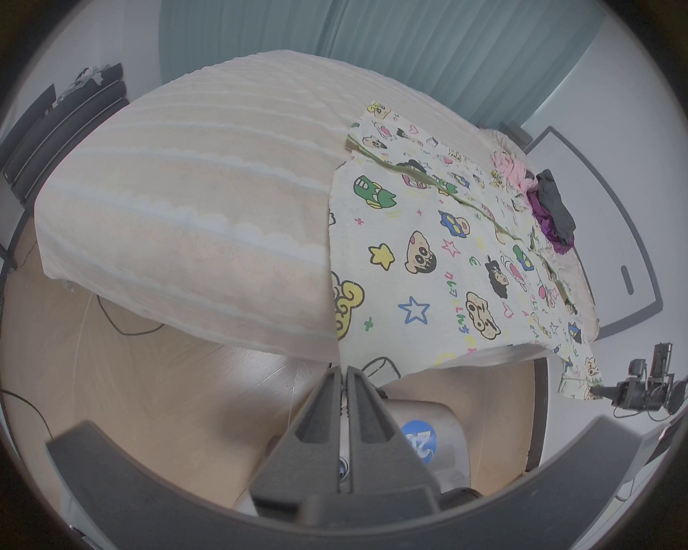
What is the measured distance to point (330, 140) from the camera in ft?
0.731

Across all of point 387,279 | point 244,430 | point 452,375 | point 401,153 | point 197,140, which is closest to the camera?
point 387,279

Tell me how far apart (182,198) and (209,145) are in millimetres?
89

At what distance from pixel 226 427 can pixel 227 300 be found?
0.486m

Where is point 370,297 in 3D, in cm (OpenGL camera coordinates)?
(1.9, -1.5, -12.8)

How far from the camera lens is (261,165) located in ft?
0.542

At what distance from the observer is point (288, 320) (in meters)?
0.150

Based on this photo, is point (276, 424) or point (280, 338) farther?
point (276, 424)

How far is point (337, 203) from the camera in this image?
0.163 meters

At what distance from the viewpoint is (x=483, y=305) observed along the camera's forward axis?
156 mm

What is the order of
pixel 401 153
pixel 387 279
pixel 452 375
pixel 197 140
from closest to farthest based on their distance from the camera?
pixel 387 279
pixel 197 140
pixel 401 153
pixel 452 375

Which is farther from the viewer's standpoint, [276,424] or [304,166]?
[276,424]

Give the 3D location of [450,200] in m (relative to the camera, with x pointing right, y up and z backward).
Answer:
(0.150, 0.104, -0.226)

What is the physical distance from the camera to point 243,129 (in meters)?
0.188

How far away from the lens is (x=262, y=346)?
0.210 meters

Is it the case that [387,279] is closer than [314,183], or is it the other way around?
[387,279]

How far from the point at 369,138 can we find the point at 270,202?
21.2 cm

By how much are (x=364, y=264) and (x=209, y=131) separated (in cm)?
26.3

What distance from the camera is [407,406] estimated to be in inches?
11.75

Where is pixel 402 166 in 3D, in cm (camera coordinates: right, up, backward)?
(8.2, 14.9, -22.6)

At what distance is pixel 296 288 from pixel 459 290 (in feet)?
0.478

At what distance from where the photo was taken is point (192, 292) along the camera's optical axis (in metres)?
0.133

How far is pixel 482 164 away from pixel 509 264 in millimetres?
440
